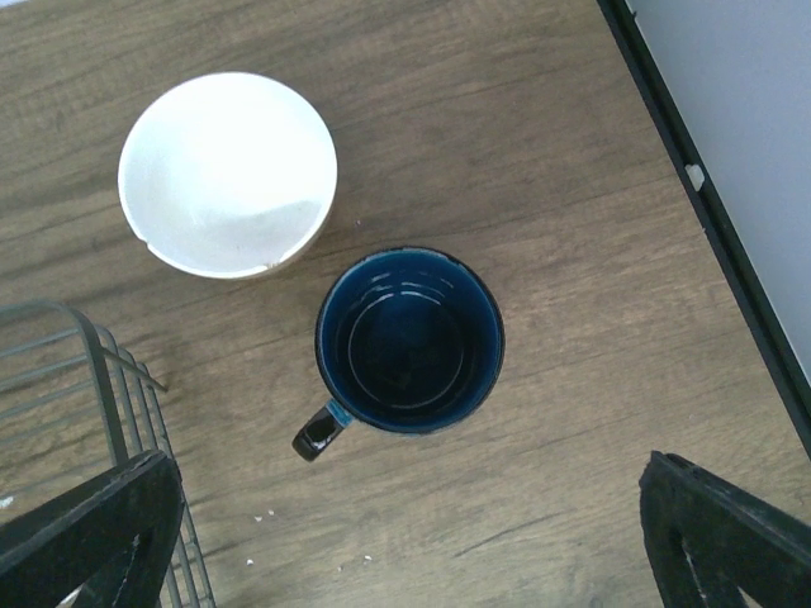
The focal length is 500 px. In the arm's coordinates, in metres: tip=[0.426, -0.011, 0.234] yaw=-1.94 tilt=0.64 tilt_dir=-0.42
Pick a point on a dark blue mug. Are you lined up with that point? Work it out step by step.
Dark blue mug: pixel (409, 328)
Spot straight below the gripper: (400, 438)
Error right in the picture: about 0.007 m
Error up in the picture: about 0.063 m
Picture right, in the arm's axes = (cos(yaw), sin(yaw)) = (cos(-1.94), sin(-1.94)) = (-0.361, -0.933)
Picture up, in the arm's axes = (-sin(yaw), cos(yaw)) = (0.933, -0.361)
Move = error right * picture right + error up * picture up = 0.007 * (-0.361, -0.933) + 0.063 * (0.933, -0.361) = (0.056, -0.029) m
Target = tip + move = (0.426, -0.011) + (0.056, -0.029) = (0.482, -0.040) m
Length of the move = sqrt(0.056^2 + (-0.029)^2) = 0.063 m
Lined up (within 0.02 m)? 0.063 >= 0.02, so no
